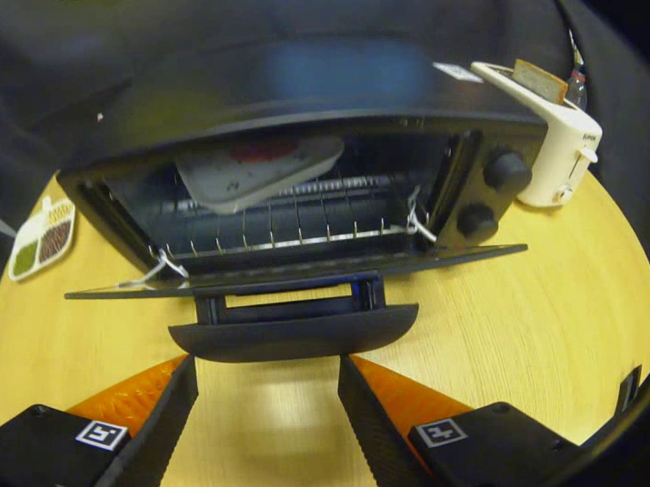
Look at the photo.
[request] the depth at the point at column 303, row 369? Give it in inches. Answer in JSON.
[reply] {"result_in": 8.0}
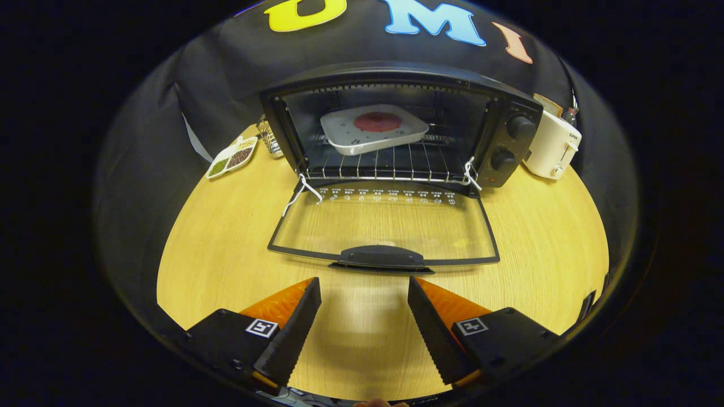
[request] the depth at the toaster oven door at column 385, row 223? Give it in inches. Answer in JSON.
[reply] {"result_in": 8.7}
